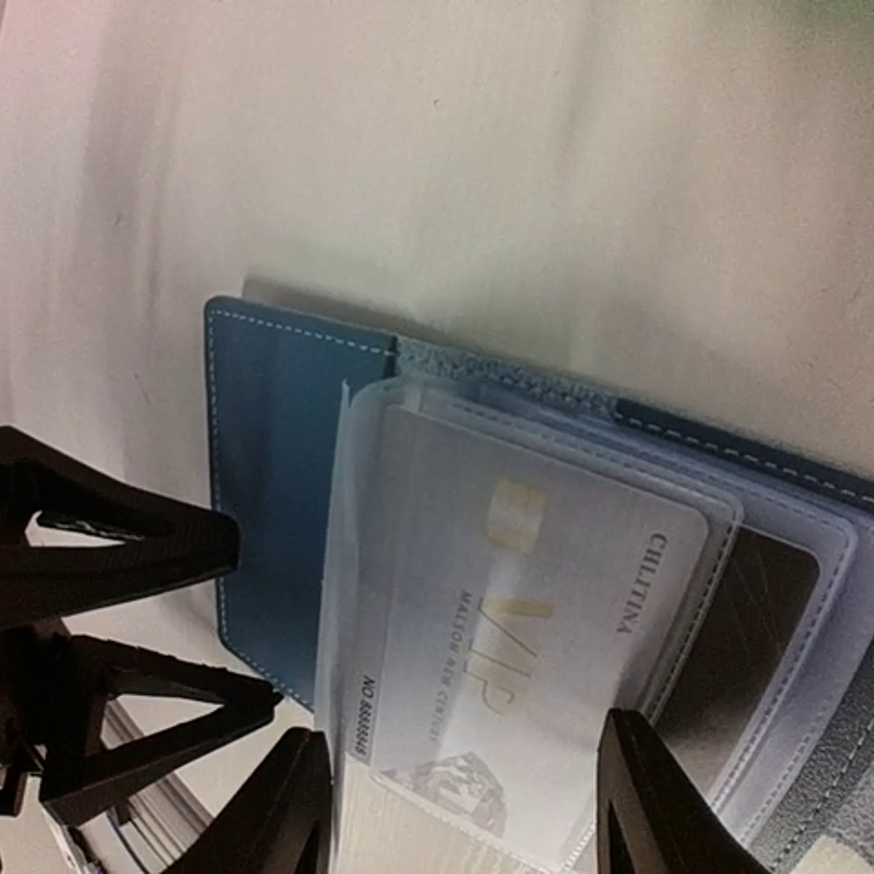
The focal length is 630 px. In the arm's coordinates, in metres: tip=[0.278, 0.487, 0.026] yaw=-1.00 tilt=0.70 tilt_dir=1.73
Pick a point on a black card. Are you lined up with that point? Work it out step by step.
Black card: pixel (762, 619)
Going straight down, the gripper lands at: (500, 712)
Error right in the picture: about 0.041 m
Error up in the picture: about 0.026 m
Picture right, in the arm's axes = (cos(yaw), sin(yaw)) = (cos(-1.00), sin(-1.00)) = (0.540, -0.841)
Picture up, in the arm's axes = (-sin(yaw), cos(yaw)) = (0.841, 0.540)
Move = error right * picture right + error up * picture up = 0.041 * (0.540, -0.841) + 0.026 * (0.841, 0.540) = (0.044, -0.020) m
Goal = tip + move = (0.278, 0.487) + (0.044, -0.020) = (0.322, 0.467) m
Distance to move = sqrt(0.044^2 + (-0.020)^2) = 0.048 m
Lined up (within 0.02 m)? 0.048 >= 0.02, so no
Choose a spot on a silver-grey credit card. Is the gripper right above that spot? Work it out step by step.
Silver-grey credit card: pixel (539, 609)
Going straight down, the gripper lands at: (500, 712)
Error right in the picture: about 0.007 m
Error up in the picture: about 0.023 m
Picture right, in the arm's axes = (cos(yaw), sin(yaw)) = (cos(-1.00), sin(-1.00)) = (0.540, -0.841)
Picture up, in the arm's axes = (-sin(yaw), cos(yaw)) = (0.841, 0.540)
Move = error right * picture right + error up * picture up = 0.007 * (0.540, -0.841) + 0.023 * (0.841, 0.540) = (0.023, 0.007) m
Goal = tip + move = (0.278, 0.487) + (0.023, 0.007) = (0.301, 0.494) m
Distance to move = sqrt(0.023^2 + 0.007^2) = 0.024 m
Lined up (within 0.02 m)? 0.024 >= 0.02, so no
